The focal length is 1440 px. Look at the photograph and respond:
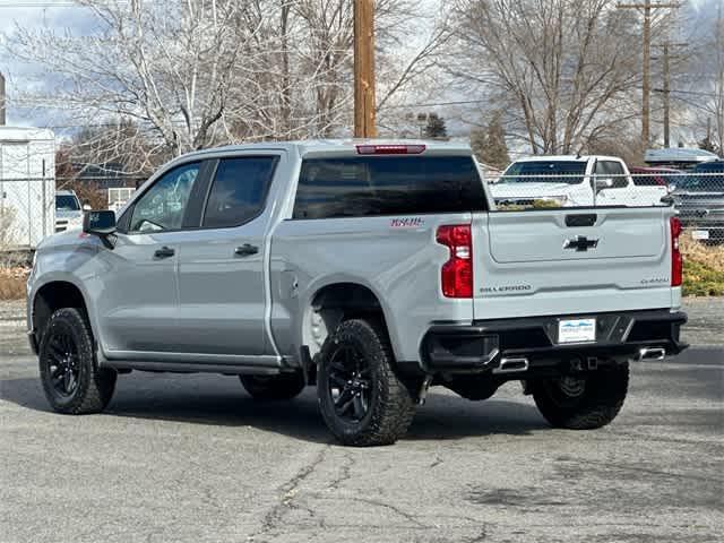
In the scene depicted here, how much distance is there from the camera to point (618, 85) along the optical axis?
48469 mm

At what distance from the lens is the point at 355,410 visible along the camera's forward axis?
9258 millimetres

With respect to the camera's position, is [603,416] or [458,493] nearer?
[458,493]

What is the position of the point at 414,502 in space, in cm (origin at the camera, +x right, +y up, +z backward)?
(27, -121, -749)

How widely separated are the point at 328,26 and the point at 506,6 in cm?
1439

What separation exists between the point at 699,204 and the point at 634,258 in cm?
2183

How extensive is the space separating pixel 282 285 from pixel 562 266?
194 centimetres

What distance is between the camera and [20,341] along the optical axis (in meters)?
17.8

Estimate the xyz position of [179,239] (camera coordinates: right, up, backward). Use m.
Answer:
(-1.32, 0.23, -10.40)

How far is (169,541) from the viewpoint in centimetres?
672

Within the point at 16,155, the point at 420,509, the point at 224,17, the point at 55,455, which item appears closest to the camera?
the point at 420,509

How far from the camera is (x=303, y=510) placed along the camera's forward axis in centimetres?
736

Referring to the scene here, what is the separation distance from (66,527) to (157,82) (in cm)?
1838

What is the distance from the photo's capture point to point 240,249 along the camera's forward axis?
989cm

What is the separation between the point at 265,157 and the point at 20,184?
21992mm

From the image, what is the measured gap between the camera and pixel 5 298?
891 inches

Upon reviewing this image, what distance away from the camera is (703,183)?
103ft

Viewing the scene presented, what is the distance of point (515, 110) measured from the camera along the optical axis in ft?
160

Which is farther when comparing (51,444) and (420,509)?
(51,444)

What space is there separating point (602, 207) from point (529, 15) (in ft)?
123

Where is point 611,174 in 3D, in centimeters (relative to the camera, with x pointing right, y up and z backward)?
(489, 189, -2816)

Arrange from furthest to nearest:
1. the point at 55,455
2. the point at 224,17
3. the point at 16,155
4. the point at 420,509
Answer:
the point at 16,155 > the point at 224,17 > the point at 55,455 > the point at 420,509

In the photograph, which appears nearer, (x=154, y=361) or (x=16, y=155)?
(x=154, y=361)
